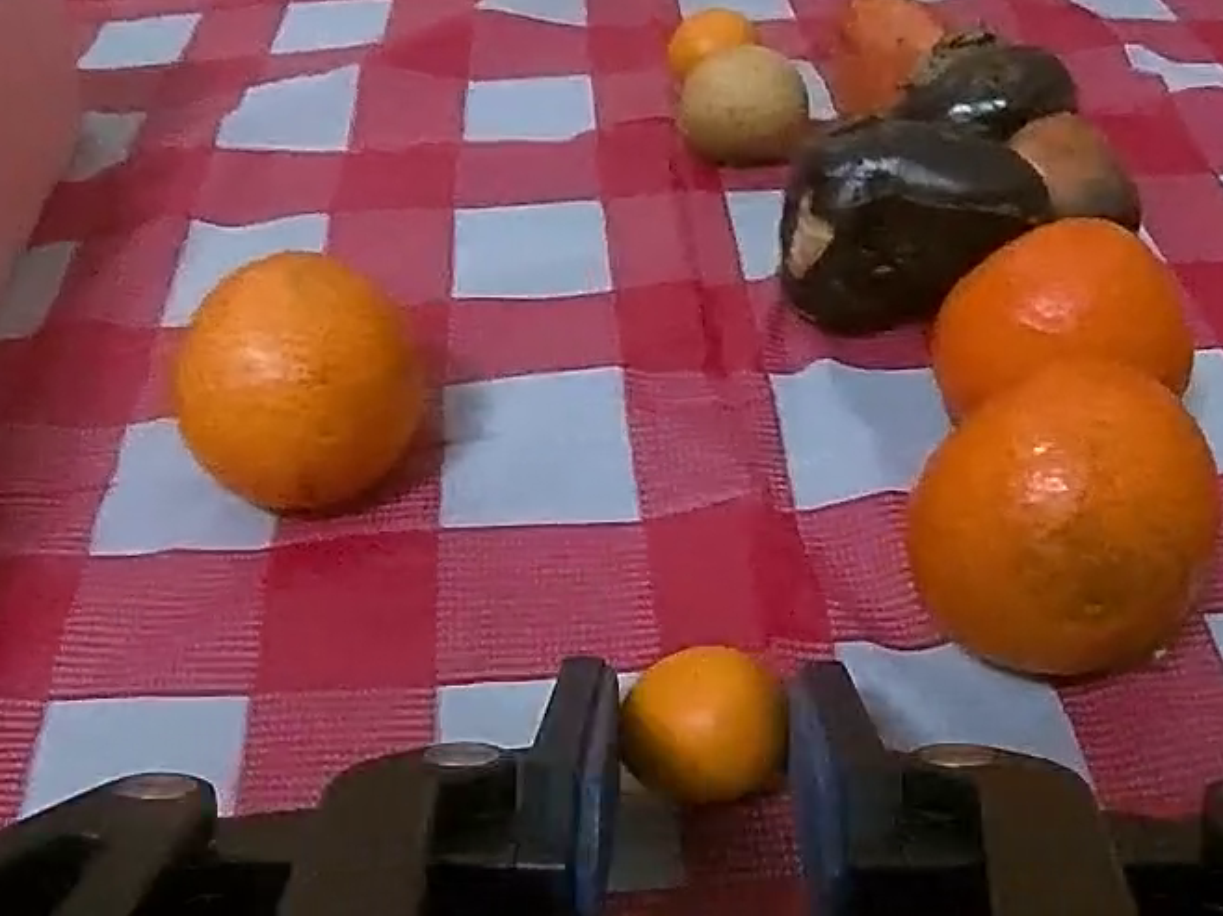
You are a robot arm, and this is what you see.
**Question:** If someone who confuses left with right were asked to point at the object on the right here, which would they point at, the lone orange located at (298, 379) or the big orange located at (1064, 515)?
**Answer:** the lone orange

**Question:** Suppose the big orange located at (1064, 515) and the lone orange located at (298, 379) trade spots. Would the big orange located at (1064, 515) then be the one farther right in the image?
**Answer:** no

